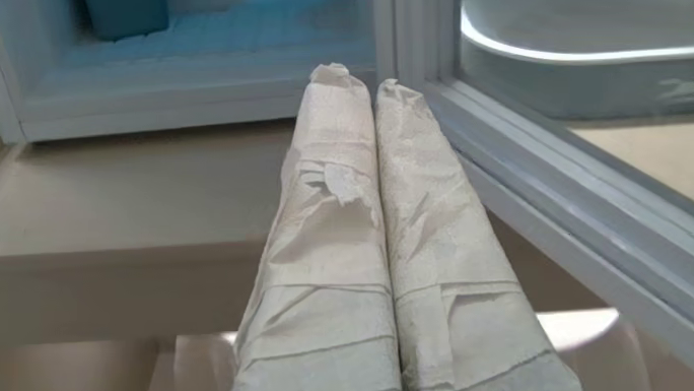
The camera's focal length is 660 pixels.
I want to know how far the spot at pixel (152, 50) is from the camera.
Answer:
Close to 622 mm.
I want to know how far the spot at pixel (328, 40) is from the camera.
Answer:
Close to 619 mm.
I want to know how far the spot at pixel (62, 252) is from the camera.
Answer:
Close to 477 mm.
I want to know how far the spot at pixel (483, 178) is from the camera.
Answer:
Close to 444 mm.
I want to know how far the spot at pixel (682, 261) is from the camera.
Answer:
Close to 338 mm.
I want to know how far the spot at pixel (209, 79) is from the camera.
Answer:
Close to 567 mm.
